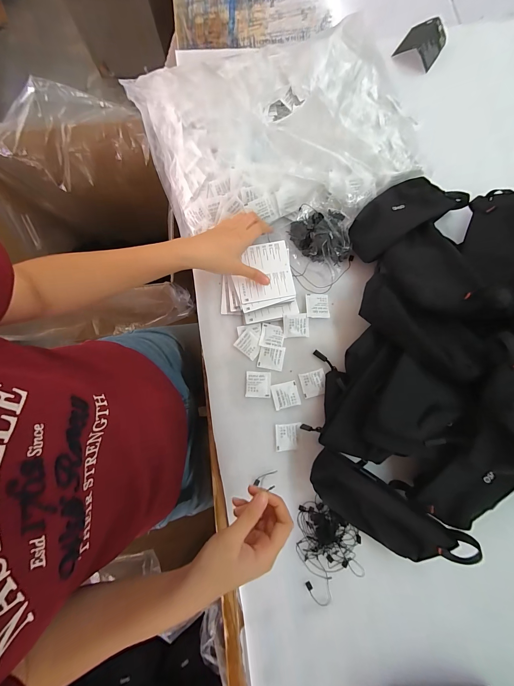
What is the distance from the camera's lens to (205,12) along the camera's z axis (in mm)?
612

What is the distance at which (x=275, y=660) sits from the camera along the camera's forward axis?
37.0 cm

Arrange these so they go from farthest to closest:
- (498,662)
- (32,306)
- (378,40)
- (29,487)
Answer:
(378,40) → (498,662) → (32,306) → (29,487)

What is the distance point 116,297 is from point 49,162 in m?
0.45

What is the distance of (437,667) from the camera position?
0.35 m

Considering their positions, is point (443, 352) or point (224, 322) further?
point (224, 322)

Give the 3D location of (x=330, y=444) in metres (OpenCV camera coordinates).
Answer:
(0.099, 0.137, 0.374)

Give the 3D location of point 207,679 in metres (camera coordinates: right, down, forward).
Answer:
(-0.113, 0.767, 0.630)

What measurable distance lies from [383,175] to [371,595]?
0.66 metres

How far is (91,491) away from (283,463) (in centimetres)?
25.2

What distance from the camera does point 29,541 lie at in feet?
0.70

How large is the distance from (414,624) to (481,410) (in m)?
0.32

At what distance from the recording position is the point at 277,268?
464 mm

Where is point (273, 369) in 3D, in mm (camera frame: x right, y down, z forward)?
(27, 43, 452)

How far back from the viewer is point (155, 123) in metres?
0.50

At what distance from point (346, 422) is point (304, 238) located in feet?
1.00

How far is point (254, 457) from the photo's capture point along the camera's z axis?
42.0cm

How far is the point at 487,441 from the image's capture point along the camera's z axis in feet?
1.09

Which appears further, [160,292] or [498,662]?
[160,292]

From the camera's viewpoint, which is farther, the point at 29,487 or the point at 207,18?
the point at 207,18

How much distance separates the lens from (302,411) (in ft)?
1.43

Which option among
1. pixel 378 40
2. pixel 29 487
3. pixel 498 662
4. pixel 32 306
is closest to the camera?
pixel 29 487

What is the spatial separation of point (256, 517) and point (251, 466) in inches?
4.66
